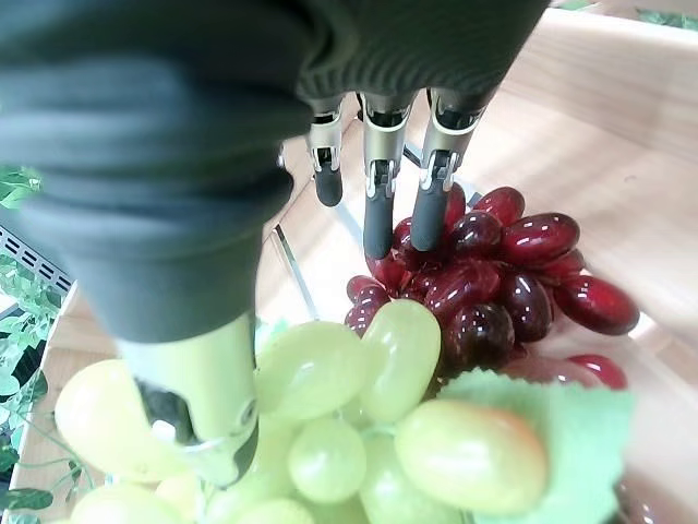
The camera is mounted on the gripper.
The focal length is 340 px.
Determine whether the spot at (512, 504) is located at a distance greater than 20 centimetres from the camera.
no
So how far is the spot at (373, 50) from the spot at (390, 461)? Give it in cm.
10.0 centimetres or so.
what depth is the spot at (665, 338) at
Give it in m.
The spot at (665, 338) sits about 0.145 metres away.
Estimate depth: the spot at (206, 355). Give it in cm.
Estimated at 6.8 centimetres.
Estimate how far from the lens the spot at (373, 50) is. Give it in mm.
66 millimetres or so.
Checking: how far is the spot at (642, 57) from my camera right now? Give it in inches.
About 5.4 inches.
